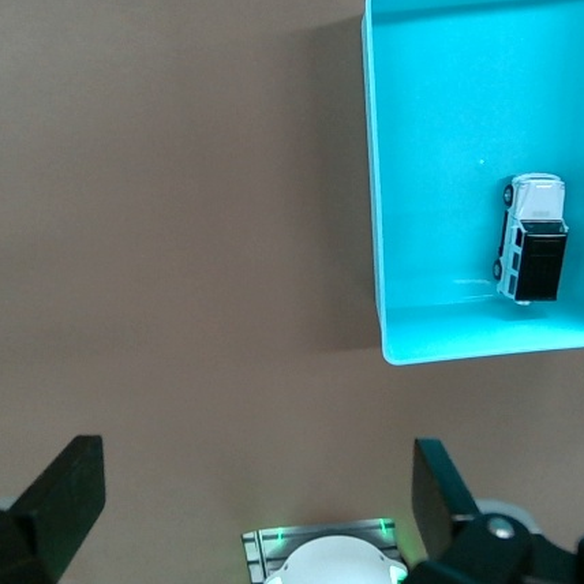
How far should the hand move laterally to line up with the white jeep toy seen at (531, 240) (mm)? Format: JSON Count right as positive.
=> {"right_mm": 237}
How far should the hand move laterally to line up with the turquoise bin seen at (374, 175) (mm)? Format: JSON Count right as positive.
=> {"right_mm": 76}
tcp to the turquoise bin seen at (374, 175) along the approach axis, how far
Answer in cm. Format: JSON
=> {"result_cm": 27.9}
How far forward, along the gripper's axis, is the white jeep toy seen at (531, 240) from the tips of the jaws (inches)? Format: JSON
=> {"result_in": 13.5}
